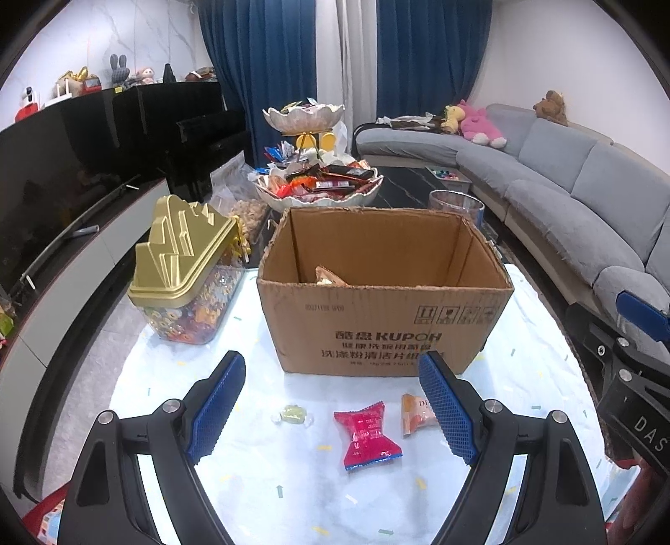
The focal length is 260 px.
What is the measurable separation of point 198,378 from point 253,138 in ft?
8.556

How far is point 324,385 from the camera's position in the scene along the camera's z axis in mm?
294

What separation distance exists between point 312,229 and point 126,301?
125.9 cm

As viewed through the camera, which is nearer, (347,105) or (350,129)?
(347,105)

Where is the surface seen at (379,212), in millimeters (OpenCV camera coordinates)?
(59, -90, 309)

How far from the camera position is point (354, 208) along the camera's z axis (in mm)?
310

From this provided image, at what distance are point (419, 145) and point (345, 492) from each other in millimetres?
1958

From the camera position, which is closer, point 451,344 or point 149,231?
point 451,344

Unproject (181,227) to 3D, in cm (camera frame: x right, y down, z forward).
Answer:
(-21.0, -7.9, 31.0)

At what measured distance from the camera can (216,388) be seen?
83 millimetres

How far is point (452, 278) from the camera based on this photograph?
34.4 centimetres

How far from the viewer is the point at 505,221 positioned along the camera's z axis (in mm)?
1146

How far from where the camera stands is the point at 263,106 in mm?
2039

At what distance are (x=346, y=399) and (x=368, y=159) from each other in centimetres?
183.0

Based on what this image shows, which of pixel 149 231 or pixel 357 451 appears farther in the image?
pixel 149 231

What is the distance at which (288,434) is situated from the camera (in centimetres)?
24.6

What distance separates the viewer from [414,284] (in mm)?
377

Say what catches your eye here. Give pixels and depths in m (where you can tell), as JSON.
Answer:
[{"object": "white cloth", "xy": [268, 504]}, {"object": "small yellow-green wrapped candy", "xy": [292, 413], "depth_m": 0.258}, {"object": "gold lid", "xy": [185, 259], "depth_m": 0.299}, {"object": "red packet", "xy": [368, 436], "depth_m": 0.215}, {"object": "cardboard box", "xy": [385, 319], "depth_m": 0.221}]
